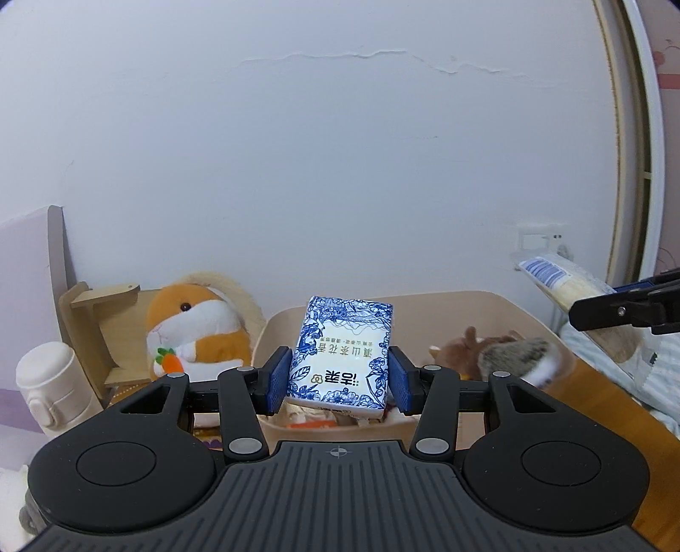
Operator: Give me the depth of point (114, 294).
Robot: Roughly 362 mm.
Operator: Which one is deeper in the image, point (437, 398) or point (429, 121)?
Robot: Point (429, 121).
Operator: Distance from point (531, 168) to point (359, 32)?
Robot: Roughly 391 mm.
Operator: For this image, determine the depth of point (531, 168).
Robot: Roughly 496 mm.
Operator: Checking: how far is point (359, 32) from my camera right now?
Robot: Roughly 369 mm.
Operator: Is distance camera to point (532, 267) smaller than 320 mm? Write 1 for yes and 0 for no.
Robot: 1
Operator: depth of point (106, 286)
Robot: Roughly 385 mm.
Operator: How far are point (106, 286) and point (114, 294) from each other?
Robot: Roughly 47 mm.
